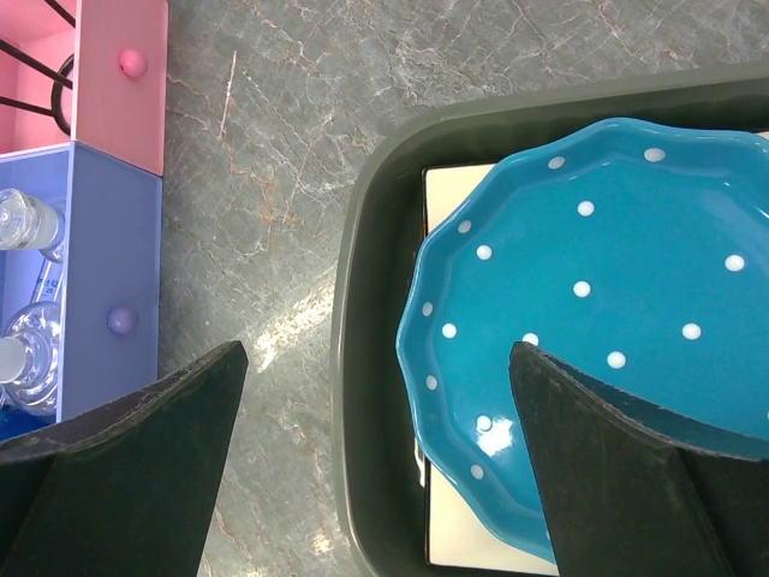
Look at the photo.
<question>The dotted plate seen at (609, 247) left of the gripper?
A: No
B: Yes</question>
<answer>A</answer>
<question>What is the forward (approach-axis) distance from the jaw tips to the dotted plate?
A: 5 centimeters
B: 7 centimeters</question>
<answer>B</answer>
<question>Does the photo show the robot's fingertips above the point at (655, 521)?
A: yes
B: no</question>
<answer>A</answer>
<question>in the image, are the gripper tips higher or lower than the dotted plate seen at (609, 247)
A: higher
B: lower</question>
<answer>B</answer>
